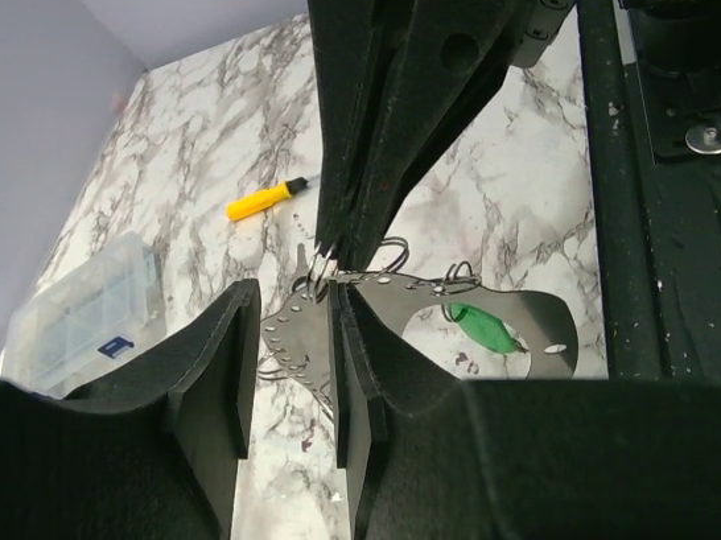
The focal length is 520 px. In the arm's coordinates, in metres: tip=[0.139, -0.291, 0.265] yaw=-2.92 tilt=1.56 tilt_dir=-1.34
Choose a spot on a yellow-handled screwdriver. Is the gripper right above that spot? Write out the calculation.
Yellow-handled screwdriver: pixel (262, 200)
Going straight down, the gripper lands at: (504, 480)
Error right in the picture ~ -0.185 m
Error up in the picture ~ 0.294 m
Picture right, in the arm's axes = (cos(yaw), sin(yaw)) = (cos(-2.92), sin(-2.92)) = (-0.976, -0.220)
Picture up, in the arm's axes = (-sin(yaw), cos(yaw)) = (0.220, -0.976)
Move = error right * picture right + error up * picture up = -0.185 * (-0.976, -0.220) + 0.294 * (0.220, -0.976) = (0.245, -0.246) m
Goal = tip + move = (0.139, -0.291) + (0.245, -0.246) = (0.384, -0.537) m
Distance to move = sqrt(0.245**2 + (-0.246)**2) = 0.347 m
Lined up (within 0.02 m)? 0.347 >= 0.02, so no
